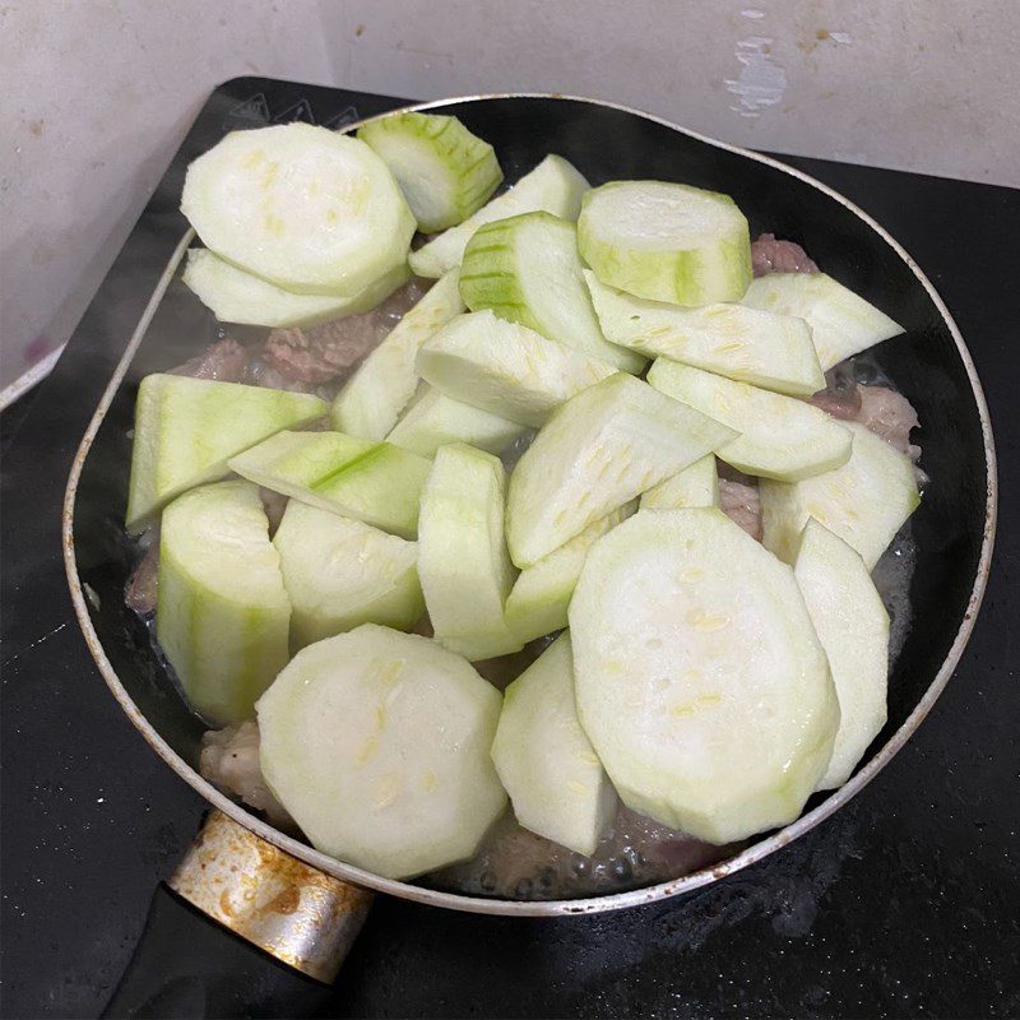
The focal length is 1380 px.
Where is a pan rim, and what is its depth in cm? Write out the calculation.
Location: (590, 902)
Opposite edges: (125, 704), (992, 494)
Apparent span = sqrt((992 - 125)**2 + (704 - 494)**2) = 892 px
Actual span ~ 22.4 cm
Depth = focal length * actual span / apparent span = 1380 * 22.4 / 892 = 34.7 cm
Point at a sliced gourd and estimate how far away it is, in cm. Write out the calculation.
Location: (700, 675)
Opposite edges: (641, 511), (756, 830)
Apparent span = sqrt((756 - 641)**2 + (830 - 511)**2) = 339 px
Actual span ~ 8.1 cm
Depth = focal length * actual span / apparent span = 1380 * 8.1 / 339 = 33.0 cm
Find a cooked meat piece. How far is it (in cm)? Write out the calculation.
Location: (335, 339)
Opposite edges: (260, 383), (423, 292)
Apparent span = sqrt((423 - 260)**2 + (383 - 292)**2) = 187 px
Actual span ~ 5.9 cm
Depth = focal length * actual span / apparent span = 1380 * 5.9 / 187 = 43.5 cm
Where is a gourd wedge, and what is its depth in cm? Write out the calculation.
Location: (847, 640)
Opposite edges: (826, 528), (849, 775)
Apparent span = sqrt((849 - 826)**2 + (775 - 528)**2) = 248 px
Actual span ~ 6.4 cm
Depth = focal length * actual span / apparent span = 1380 * 6.4 / 248 = 35.6 cm
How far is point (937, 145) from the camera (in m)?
0.534
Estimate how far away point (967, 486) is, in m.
0.406
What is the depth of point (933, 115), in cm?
52.3
